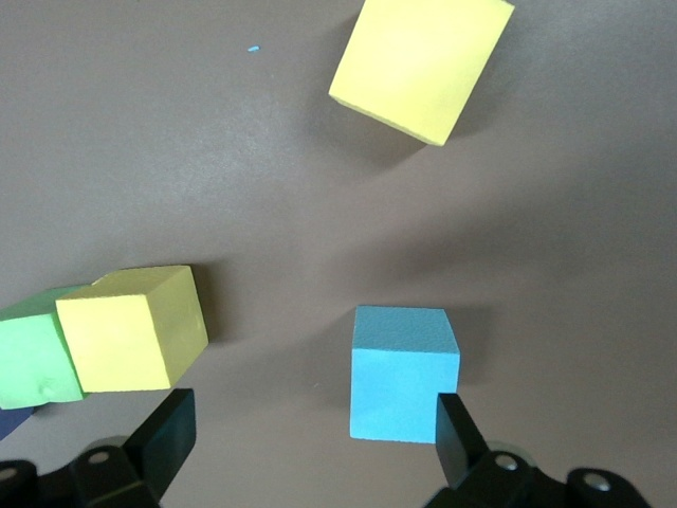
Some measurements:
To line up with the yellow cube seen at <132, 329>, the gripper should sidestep left.
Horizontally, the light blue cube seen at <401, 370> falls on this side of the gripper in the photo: right
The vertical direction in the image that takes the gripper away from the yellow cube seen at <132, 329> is down.
